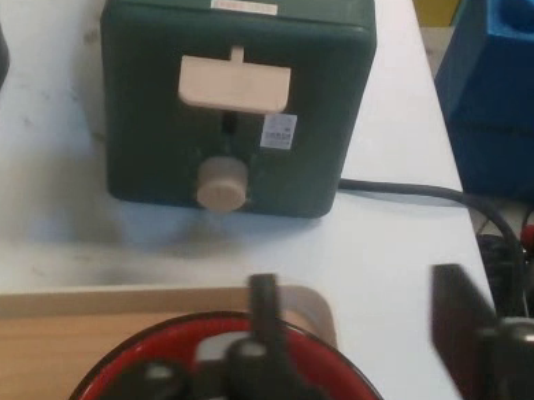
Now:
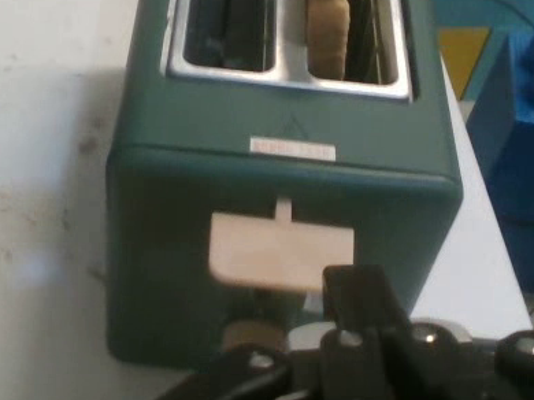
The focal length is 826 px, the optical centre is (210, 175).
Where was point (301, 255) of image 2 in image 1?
[249, 86]
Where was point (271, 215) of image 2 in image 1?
[228, 58]
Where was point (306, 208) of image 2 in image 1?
[254, 53]
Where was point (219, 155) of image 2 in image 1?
[188, 11]
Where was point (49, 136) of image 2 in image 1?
[59, 28]
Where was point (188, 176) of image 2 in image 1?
[164, 27]
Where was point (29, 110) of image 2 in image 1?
[41, 6]
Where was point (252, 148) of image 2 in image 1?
[213, 6]
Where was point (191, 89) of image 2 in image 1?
out of view
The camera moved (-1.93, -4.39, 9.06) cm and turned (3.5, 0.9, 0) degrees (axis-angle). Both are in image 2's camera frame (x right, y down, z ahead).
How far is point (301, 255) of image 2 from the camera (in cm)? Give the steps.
In image 1: (249, 86)
Lens distortion: small
With the camera's turn undone = (249, 86) rotated by (-3.5, -0.9, 0) degrees = (236, 137)
Parallax in y = 137 - 255 = -118 px
Pixels from centre = 137 - 175 = -38 px
Depth = (focal length * move down - pixels from centre * move ahead) / parallax = (826 * (-4.39) - (-38) * 9.06) / (-118) = (-3626.14 - (-344.28)) / (-118) = -3281.86 / (-118) = 27.8 cm
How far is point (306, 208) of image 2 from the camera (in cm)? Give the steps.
In image 1: (254, 53)
Lens distortion: small
With the camera's turn undone = (254, 53) rotated by (-3.5, -0.9, 0) degrees = (241, 104)
Parallax in y = 104 - 208 = -104 px
Pixels from centre = 104 - 175 = -71 px
Depth = (focal length * move down - pixels from centre * move ahead) / parallax = (826 * (-4.39) - (-71) * 9.06) / (-104) = (-3626.14 - (-643.26)) / (-104) = -2982.88 / (-104) = 28.7 cm
